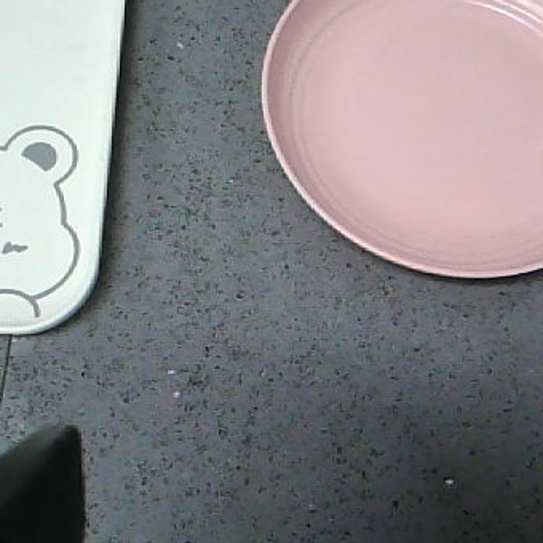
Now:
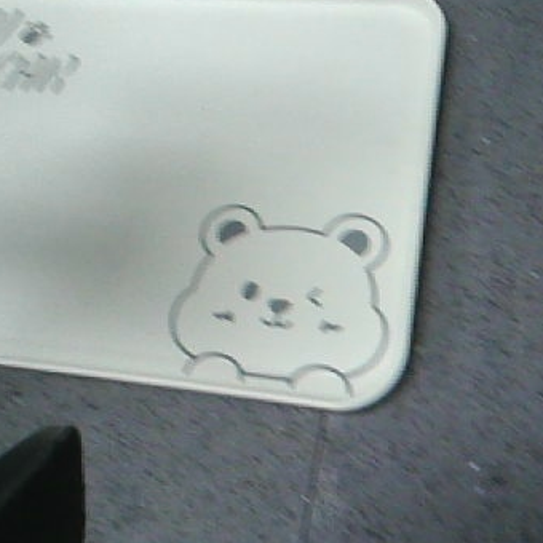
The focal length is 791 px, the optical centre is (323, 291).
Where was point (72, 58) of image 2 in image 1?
out of view
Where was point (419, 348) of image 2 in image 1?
[114, 263]
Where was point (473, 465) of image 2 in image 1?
[170, 371]
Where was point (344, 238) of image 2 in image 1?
[26, 152]
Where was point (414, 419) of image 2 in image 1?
[109, 334]
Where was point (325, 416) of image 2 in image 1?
[9, 341]
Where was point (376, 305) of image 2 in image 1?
[64, 222]
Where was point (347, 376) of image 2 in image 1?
[34, 297]
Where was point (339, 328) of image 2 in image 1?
[23, 248]
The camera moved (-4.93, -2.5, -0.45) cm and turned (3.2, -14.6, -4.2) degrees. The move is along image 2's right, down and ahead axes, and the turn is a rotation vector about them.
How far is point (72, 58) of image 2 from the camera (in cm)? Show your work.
Same point in image 1: out of view, so can't triangulate
Depth by eye ≈ 51.8 cm
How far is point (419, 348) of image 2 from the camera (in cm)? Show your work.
Same point in image 1: (114, 263)
Lens distortion: small
Without the rotation = (114, 263) rotated by (-3.2, 14.6, 4.2) degrees = (321, 300)
Parallax in x = 321 − 419 = -98 px
Pixels from centre = 321 − 323 = -2 px
Depth = (focal length × move right − pixels from centre × move ahead) / parallax = (791 × (-4.93) − (-2) × (-0.45)) / (-98) = (-3899.63 − 0.9) / (-98) = -3900.53 / (-98) = 39.8 cm
